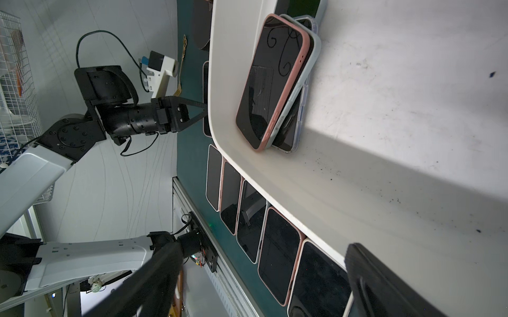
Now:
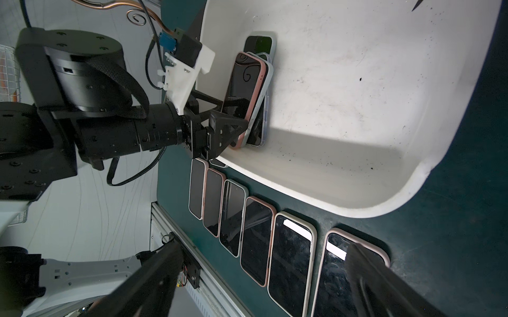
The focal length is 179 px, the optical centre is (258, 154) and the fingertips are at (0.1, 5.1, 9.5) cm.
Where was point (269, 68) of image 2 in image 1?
[314, 44]
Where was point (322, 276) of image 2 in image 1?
out of view
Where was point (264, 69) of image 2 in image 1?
[307, 44]
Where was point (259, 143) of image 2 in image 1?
[289, 147]
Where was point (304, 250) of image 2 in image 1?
[339, 295]
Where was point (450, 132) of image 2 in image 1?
out of view
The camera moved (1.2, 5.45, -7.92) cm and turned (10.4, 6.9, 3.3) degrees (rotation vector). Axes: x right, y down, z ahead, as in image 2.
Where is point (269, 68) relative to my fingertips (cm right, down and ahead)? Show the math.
Same point in image 1: (314, 44)
Lens distortion: small, but non-square pixels can throw off triangulation
Depth by eye ≈ 28.0 cm
Right of the camera ≈ 1.6 cm
Down from the camera ≈ -12.6 cm
From the fingertips = (right, down, depth) - fingertips = (1.6, -12.6, 28.0) - (0.1, 5.1, 9.5) = (1.5, -17.7, 18.5) cm
Between the fingers? no
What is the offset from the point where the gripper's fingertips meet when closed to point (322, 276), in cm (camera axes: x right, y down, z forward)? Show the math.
Same point in image 1: out of view, so can't triangulate
Depth by eye ≈ 25.8 cm
Right of the camera ≈ 9.2 cm
Down from the camera ≈ 16.4 cm
From the fingertips = (right, down, depth) - fingertips = (9.2, 16.4, 25.8) - (0.1, 5.1, 9.5) = (9.1, 11.3, 16.3) cm
Between the fingers? no
